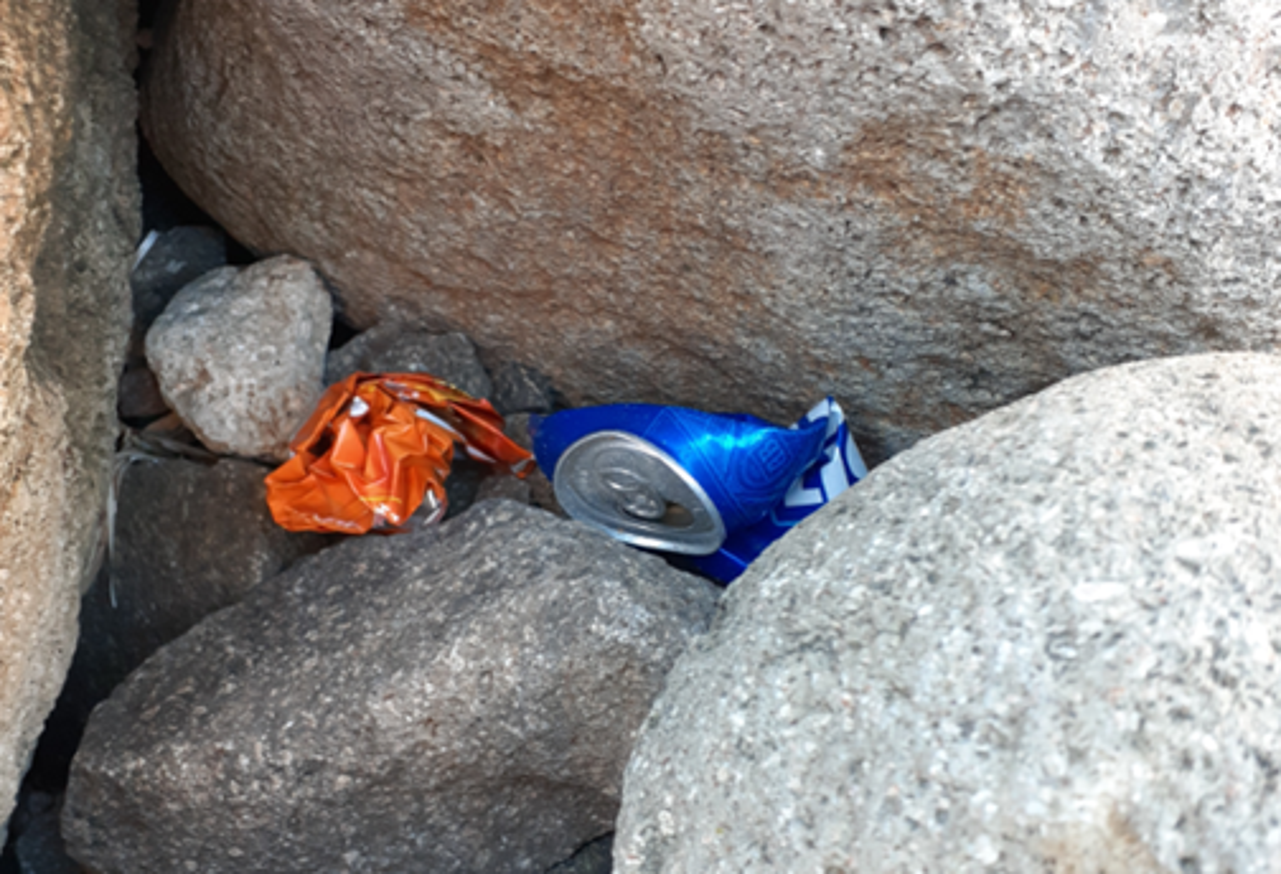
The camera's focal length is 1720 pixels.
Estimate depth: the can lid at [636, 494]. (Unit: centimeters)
The depth is 53 cm.
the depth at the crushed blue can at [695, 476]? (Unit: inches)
The crushed blue can at [695, 476] sits about 20 in away.
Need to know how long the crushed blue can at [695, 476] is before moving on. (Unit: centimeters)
Around 10 cm long.
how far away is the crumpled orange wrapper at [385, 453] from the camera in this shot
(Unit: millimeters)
527 mm, roughly.
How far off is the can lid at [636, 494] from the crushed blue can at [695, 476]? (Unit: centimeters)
Just about 3 cm.
